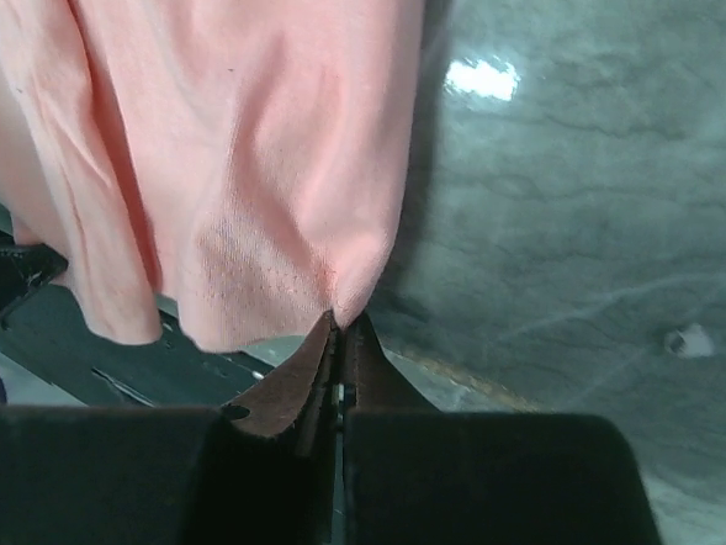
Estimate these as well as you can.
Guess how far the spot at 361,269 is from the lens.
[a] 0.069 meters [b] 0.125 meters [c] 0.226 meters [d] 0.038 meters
b
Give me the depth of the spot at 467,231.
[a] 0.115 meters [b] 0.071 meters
a
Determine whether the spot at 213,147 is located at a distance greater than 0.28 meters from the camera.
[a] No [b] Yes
a
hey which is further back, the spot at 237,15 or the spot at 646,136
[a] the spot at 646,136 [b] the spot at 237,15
b
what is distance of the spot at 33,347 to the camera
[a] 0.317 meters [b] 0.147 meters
a
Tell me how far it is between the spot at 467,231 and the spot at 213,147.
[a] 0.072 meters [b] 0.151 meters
a
